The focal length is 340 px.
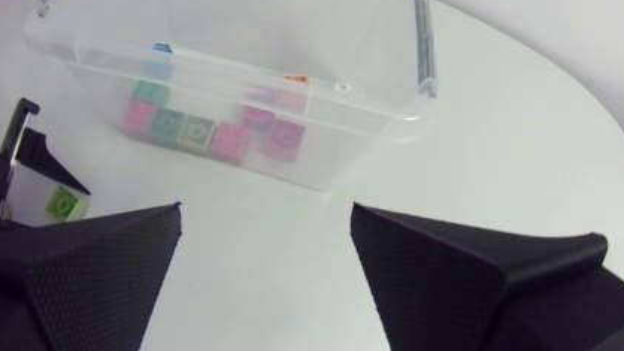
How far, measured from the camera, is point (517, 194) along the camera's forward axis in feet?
1.20

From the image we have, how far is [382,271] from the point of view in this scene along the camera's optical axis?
0.10 meters

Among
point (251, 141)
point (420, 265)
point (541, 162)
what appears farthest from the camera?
point (541, 162)

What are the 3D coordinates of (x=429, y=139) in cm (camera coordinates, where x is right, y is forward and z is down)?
(13.6, 37.7, -3.8)

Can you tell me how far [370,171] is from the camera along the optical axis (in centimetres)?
35.0

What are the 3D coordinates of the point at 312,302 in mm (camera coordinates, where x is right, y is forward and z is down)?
(3, 292, 115)

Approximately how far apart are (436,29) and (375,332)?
0.42 metres

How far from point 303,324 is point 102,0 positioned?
0.33m

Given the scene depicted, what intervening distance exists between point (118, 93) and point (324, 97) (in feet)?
0.56

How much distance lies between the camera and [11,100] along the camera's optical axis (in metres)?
0.31

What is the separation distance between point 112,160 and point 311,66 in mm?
246

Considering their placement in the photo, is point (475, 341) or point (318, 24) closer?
point (475, 341)

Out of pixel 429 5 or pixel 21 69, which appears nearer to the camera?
pixel 429 5

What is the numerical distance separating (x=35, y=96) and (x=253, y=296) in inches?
14.34

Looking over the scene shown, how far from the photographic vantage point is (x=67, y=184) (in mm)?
256

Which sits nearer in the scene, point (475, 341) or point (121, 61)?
point (475, 341)

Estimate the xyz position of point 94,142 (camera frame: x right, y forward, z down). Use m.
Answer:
(-0.235, 0.315, -0.029)

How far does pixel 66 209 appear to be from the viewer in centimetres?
26.5

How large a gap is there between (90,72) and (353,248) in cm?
27.1

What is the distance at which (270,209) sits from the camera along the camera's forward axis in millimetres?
319

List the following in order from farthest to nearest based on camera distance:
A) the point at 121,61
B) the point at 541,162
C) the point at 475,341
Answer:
the point at 541,162 > the point at 121,61 > the point at 475,341

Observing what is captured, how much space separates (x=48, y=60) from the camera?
343 mm

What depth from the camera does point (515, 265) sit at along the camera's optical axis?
50 mm
